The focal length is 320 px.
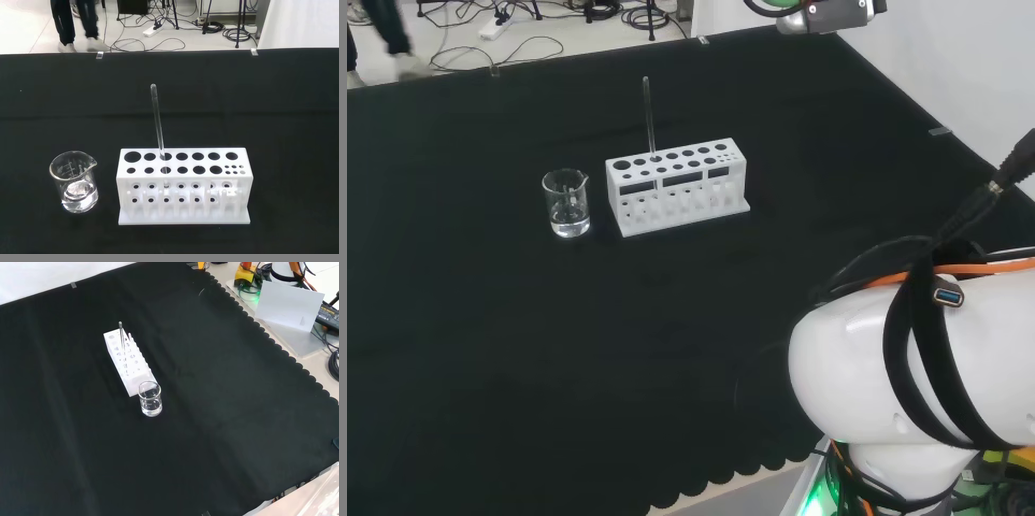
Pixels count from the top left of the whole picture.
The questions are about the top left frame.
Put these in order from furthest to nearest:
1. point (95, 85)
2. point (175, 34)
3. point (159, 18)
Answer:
point (159, 18) > point (175, 34) > point (95, 85)

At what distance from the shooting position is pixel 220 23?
3.006m

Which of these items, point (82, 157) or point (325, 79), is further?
point (325, 79)

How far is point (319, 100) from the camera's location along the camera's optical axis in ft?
2.783

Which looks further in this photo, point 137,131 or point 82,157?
point 137,131

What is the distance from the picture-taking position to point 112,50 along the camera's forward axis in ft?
8.814

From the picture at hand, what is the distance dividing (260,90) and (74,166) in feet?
1.772

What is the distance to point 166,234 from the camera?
21.82 inches

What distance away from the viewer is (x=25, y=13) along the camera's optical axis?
10.660 feet

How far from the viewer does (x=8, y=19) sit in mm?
3139

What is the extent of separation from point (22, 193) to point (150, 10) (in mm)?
2981

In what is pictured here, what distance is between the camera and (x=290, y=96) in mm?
863

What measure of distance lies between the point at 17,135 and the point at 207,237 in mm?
488

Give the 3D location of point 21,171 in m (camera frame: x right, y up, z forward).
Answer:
(-0.304, -0.090, 0.664)

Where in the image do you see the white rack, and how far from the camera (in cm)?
[182, 186], 55.9 cm

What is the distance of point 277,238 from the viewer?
54.8 cm

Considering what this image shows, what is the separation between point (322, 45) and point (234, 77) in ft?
2.191

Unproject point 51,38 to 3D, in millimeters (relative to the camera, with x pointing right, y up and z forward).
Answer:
(-1036, 776, 2832)
